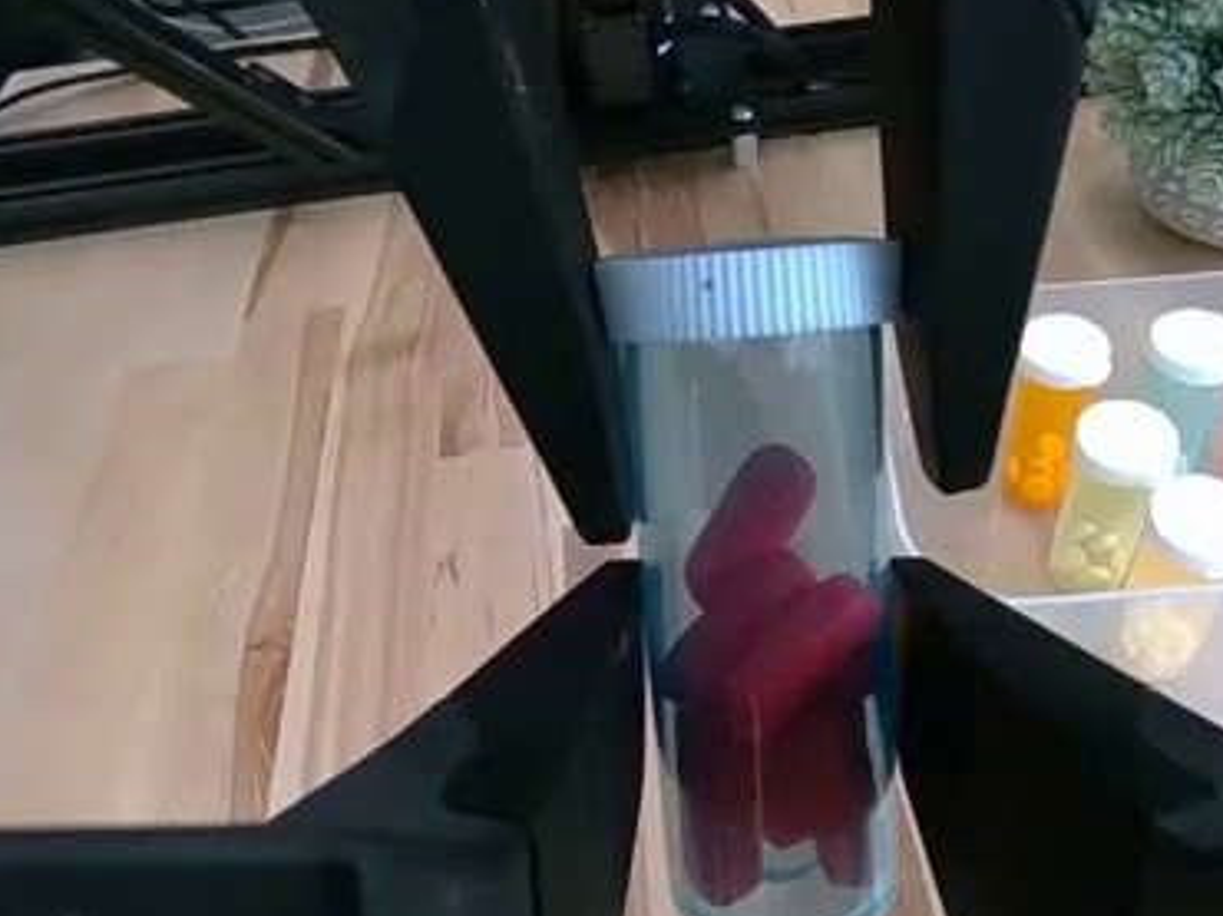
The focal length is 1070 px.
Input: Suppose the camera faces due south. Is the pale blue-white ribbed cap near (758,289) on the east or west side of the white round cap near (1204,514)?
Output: east
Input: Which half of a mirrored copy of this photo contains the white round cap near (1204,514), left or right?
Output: left
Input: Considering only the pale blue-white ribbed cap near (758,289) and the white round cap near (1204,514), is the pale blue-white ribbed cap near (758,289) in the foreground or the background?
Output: the foreground
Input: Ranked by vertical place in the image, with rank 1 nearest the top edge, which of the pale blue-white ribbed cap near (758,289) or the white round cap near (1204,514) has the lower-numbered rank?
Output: the pale blue-white ribbed cap
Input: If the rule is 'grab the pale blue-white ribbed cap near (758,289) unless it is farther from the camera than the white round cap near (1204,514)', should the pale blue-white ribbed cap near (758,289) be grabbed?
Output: yes
